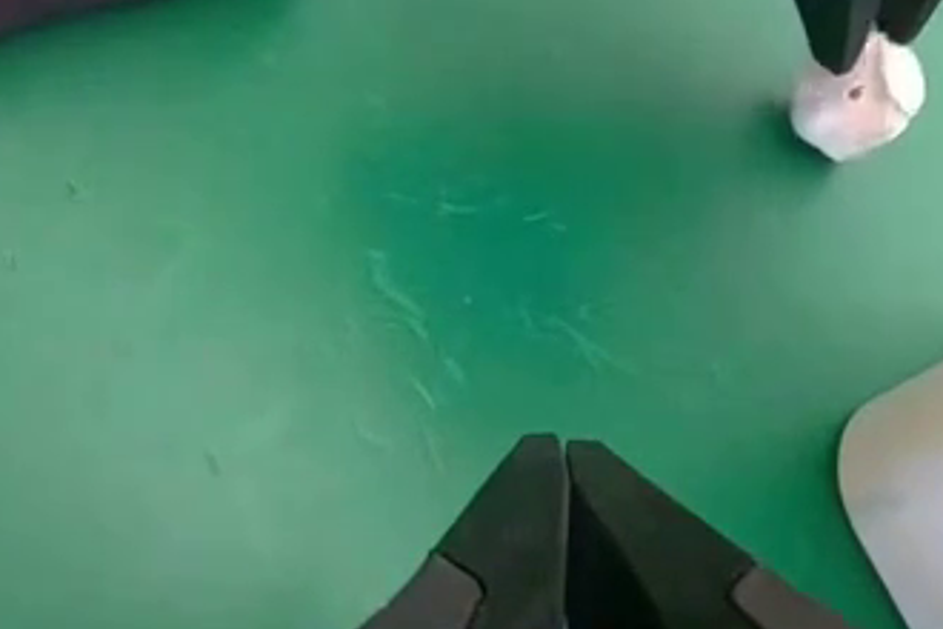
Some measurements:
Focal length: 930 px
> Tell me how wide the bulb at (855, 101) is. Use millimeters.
23 millimeters
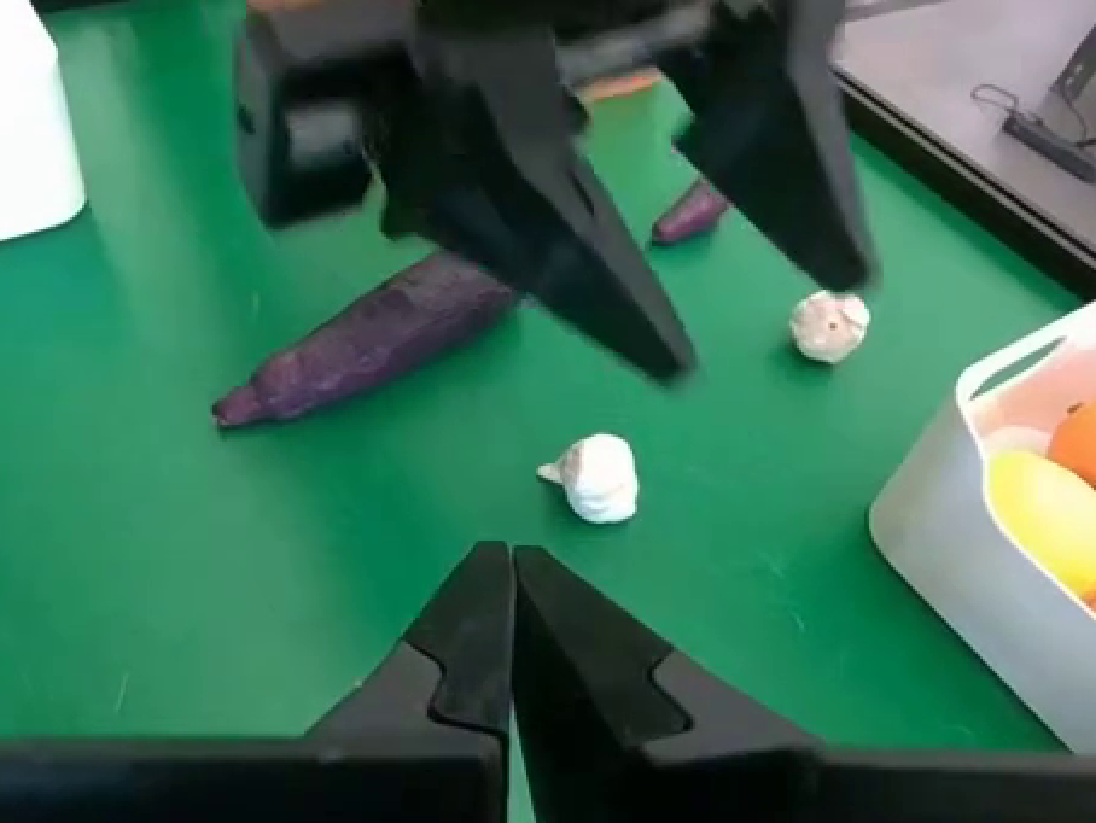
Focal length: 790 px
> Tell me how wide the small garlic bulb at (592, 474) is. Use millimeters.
38 millimeters
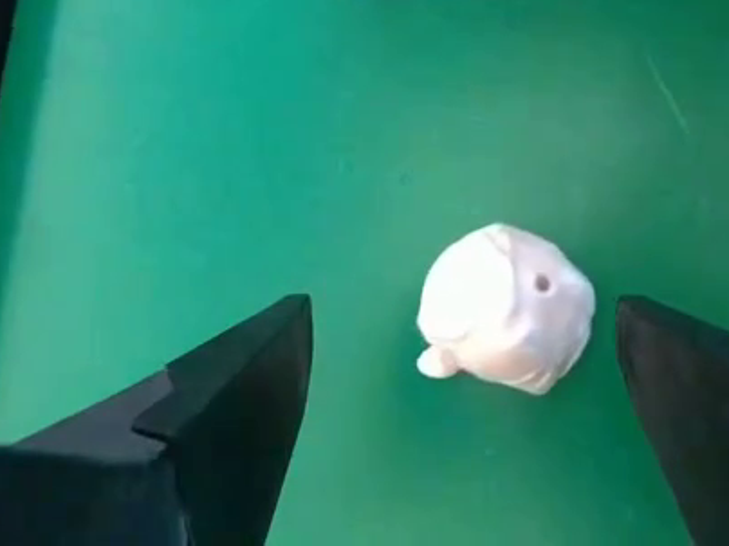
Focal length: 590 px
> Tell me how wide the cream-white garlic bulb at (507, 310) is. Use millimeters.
35 millimeters
